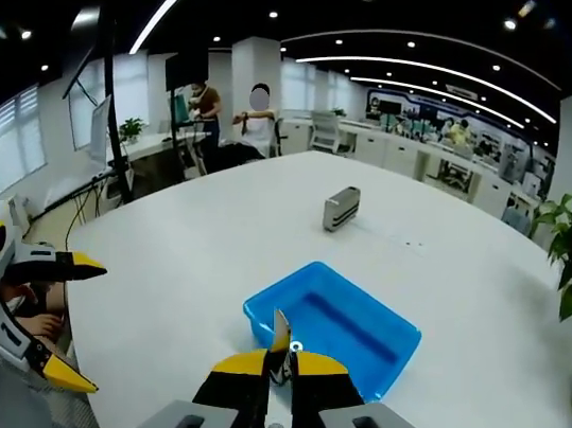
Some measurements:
Could you tell me how far apart the point at 267,421 and the point at 264,305 really are? (in inches) Answer in JSON.

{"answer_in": 5.2}

Could you tell me how far apart the point at 114,302 and the point at 384,78 really are? (in inches) Answer in JSON.

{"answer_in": 252.5}

Could you tell me how far apart the point at 272,118 and the point at 399,233 really are? (in inches) Answer in JSON.

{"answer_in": 74.8}

